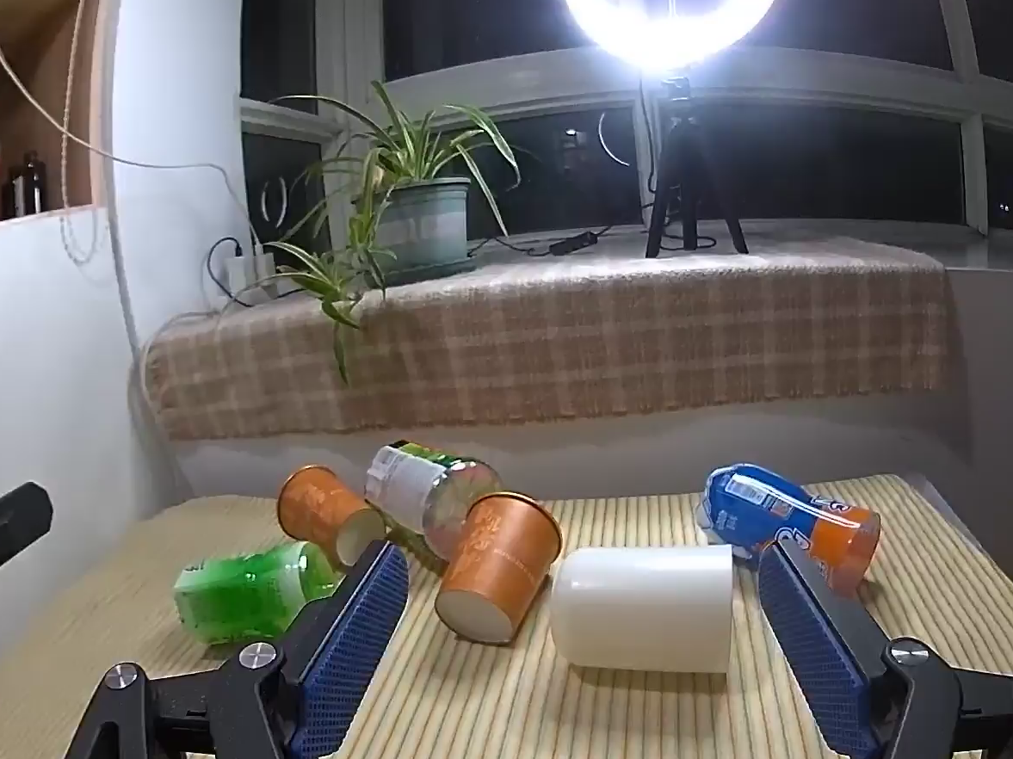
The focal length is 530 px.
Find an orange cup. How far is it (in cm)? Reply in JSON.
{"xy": [509, 539], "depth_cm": 32.4}
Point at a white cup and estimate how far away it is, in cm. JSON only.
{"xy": [625, 606], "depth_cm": 25.5}
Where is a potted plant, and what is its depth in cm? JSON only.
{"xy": [404, 221], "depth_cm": 56.0}
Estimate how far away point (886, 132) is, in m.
1.048
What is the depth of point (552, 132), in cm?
111.7
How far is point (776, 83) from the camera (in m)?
1.026
